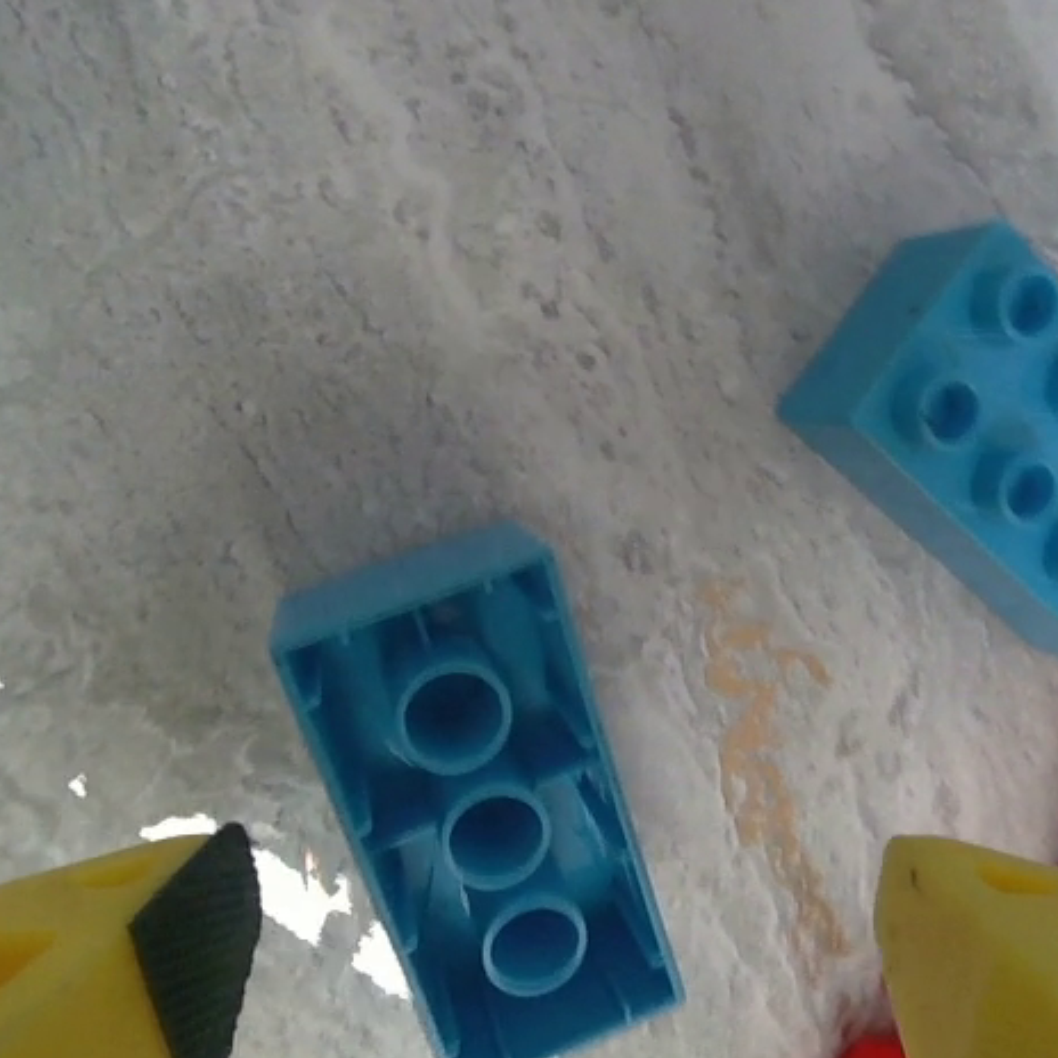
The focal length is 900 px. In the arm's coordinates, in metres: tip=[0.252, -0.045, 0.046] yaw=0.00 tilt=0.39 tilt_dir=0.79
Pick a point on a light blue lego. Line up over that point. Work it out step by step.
Light blue lego: pixel (970, 393)
Going straight down, the gripper lands at: (526, 824)
Offset right in the image ≈ 0.054 m
Offset up in the image ≈ 0.050 m
Image right, in the arm's axes = (cos(yaw), sin(yaw)) = (cos(0.00), sin(0.00)) = (1.000, 0.000)
Image up, in the arm's axes = (-sin(yaw), cos(yaw)) = (0.000, 1.000)
Move = offset right * image right + offset up * image up = 0.054 * (1.000, 0.000) + 0.050 * (0.000, 1.000) = (0.054, 0.050) m
Goal = tip + move = (0.252, -0.045) + (0.054, 0.050) = (0.306, 0.005) m
Length of the move = sqrt(0.054^2 + 0.050^2) = 0.074 m
Already lined up (within 0.02 m)? 0.074 >= 0.02, so no
